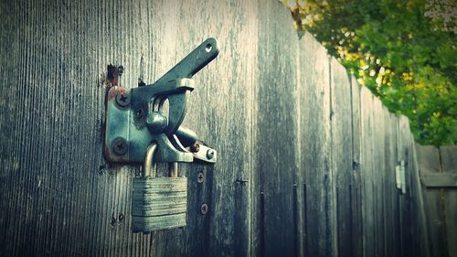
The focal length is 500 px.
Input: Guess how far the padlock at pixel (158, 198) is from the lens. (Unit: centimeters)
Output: 35.5 cm
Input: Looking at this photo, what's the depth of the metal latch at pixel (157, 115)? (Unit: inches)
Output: 14.5 in
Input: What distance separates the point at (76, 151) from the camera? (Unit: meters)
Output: 0.363 m
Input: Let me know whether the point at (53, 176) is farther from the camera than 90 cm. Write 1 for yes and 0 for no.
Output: 0
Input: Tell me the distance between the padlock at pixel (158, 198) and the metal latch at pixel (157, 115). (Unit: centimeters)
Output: 6.1 cm
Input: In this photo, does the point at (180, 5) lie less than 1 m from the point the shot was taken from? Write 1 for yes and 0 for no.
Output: 1
